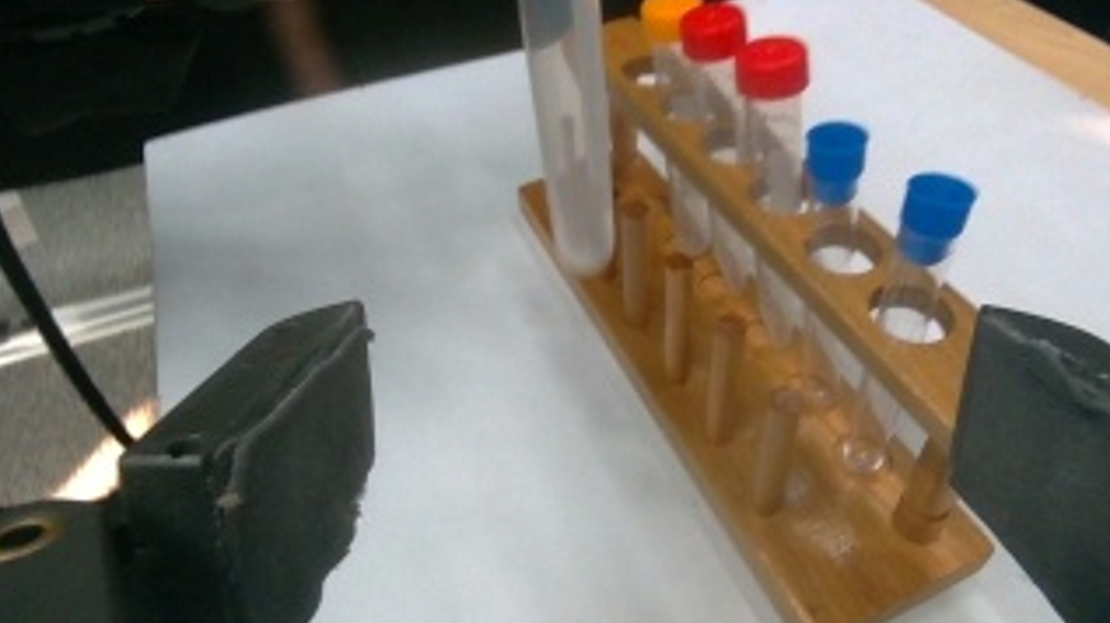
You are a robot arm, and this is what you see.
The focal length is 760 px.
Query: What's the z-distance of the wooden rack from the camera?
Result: The wooden rack appears at a camera distance of 9.3 inches.
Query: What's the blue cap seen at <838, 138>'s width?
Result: The blue cap seen at <838, 138> has a width of 0.6 inches.
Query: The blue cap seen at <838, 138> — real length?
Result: Measured end to end, the blue cap seen at <838, 138> is approximately 0.9 inches.
